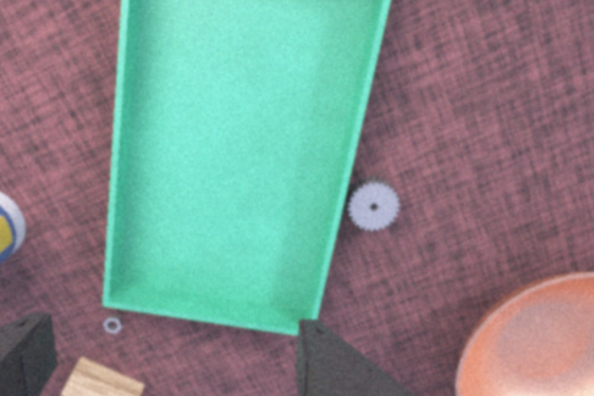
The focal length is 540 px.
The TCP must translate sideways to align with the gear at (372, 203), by 4 in to the right.
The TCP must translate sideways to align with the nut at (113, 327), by 4 in to the left.
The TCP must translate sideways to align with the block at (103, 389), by 4 in to the left.
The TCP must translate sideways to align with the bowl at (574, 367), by 11 in to the right.
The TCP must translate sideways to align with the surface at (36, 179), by 5 in to the left.
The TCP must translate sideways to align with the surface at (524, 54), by 8 in to the right.
